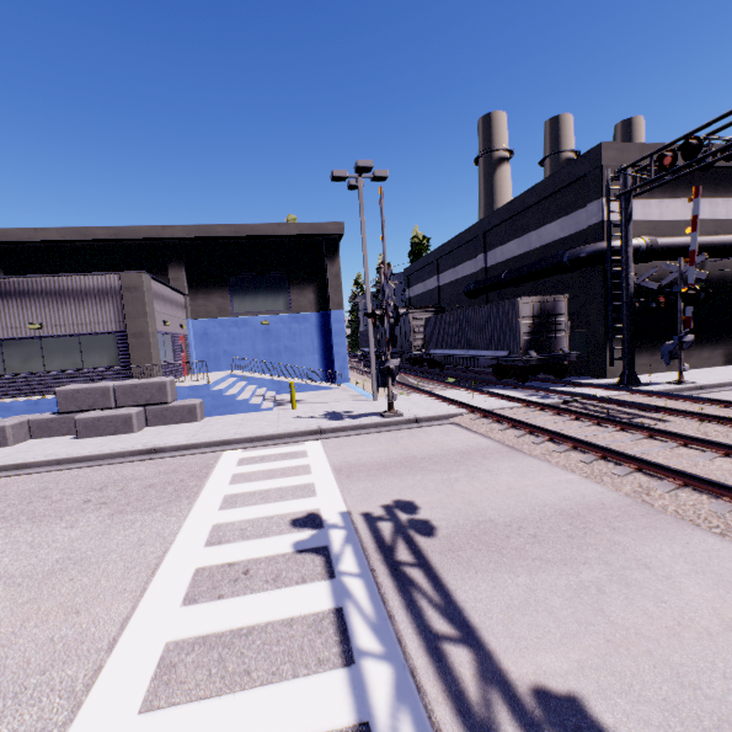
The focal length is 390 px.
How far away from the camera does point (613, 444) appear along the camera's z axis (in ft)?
30.1

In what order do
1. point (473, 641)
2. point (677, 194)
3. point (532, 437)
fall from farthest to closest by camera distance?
point (677, 194), point (532, 437), point (473, 641)

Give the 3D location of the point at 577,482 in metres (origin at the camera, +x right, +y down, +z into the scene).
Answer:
(4.02, 2.23, 7.51)

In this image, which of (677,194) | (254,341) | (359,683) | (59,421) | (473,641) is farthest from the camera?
(254,341)

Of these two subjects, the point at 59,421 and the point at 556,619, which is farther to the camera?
the point at 59,421

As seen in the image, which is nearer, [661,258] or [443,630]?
[443,630]

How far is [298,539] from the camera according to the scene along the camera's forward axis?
6031 mm

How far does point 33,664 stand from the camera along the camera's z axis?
3.82 m

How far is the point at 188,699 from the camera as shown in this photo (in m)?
3.33

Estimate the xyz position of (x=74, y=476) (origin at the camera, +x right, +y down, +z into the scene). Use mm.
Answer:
(-7695, 2926, 10166)

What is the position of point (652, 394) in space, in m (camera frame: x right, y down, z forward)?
(10.25, 1.03, 14.28)

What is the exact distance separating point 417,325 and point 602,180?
15849 millimetres

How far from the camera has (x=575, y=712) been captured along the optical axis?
9.90 ft

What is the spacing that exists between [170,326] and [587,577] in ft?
71.3

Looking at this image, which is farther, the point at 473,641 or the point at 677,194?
the point at 677,194

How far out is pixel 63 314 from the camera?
16.7 m

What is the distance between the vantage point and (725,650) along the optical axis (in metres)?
3.52

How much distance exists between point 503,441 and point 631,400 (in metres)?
6.72

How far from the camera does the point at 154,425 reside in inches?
598

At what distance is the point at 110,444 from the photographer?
1251 cm

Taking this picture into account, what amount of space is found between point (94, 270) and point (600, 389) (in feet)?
92.7

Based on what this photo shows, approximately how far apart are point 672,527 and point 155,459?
12.0 metres

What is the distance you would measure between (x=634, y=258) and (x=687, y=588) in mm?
17593
